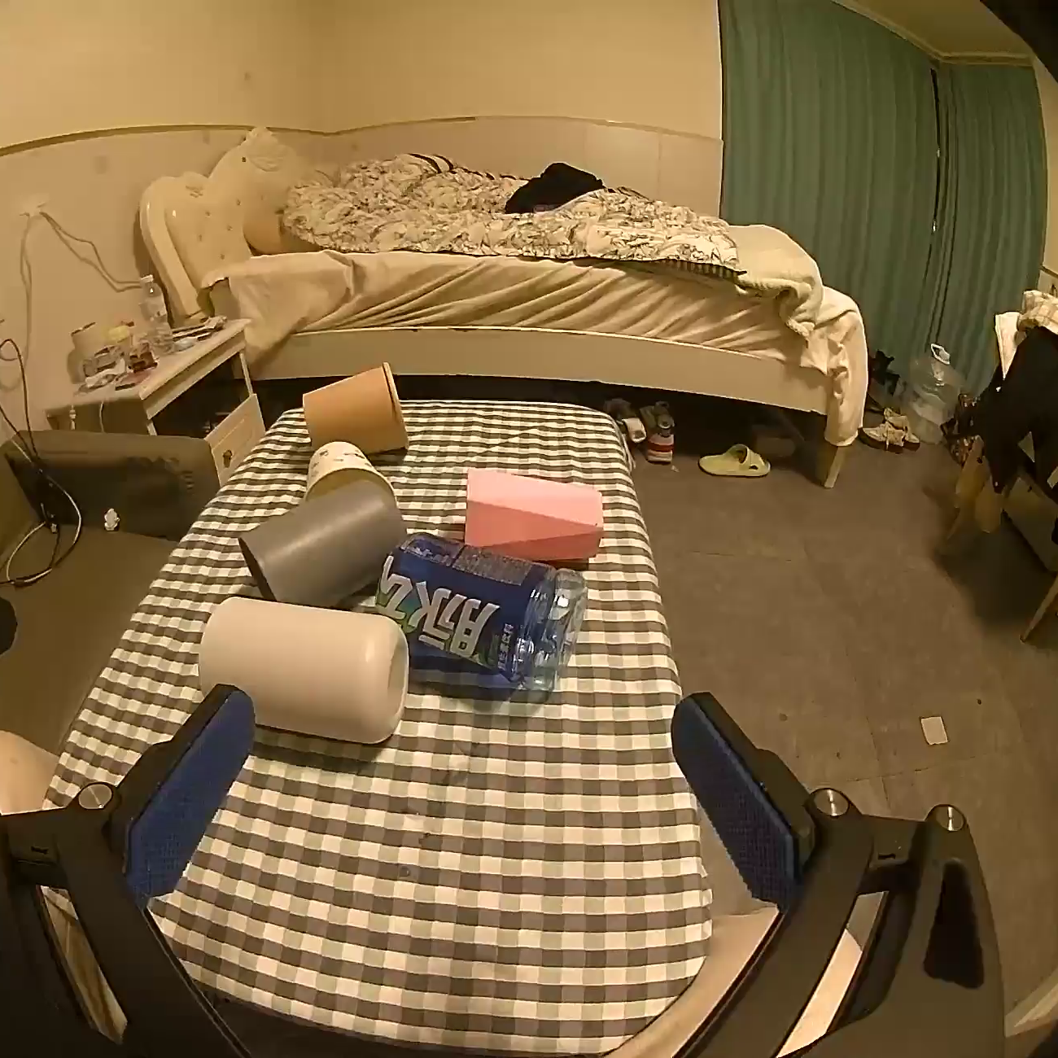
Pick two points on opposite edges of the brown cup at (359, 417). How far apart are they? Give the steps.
True span ≈ 9.0 cm
Opposite edges: (307, 431), (401, 406)
Span in the image = √((401 − 307)² + (431 − 406)²) = 97 px
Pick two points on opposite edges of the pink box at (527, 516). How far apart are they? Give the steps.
True span ≈ 9.6 cm
Opposite edges: (466, 506), (603, 530)
Span in the image = √((603 − 466)² + (530 − 506)²) = 139 px
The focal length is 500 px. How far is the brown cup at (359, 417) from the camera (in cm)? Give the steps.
Depth = focal length × true span / span in the image = 500 × 9.0 / 97 = 46.4 cm
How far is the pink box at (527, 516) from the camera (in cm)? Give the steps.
Depth = focal length × true span / span in the image = 500 × 9.6 / 139 = 34.5 cm
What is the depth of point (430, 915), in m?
0.191
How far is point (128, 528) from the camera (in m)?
0.766
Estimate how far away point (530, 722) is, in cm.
27.2
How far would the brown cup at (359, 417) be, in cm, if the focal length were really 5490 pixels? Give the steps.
Depth = focal length × true span / span in the image = 5490 × 9.0 / 97 = 509.4 cm
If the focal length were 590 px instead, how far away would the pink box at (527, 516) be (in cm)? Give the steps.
Depth = focal length × true span / span in the image = 590 × 9.6 / 139 = 40.7 cm
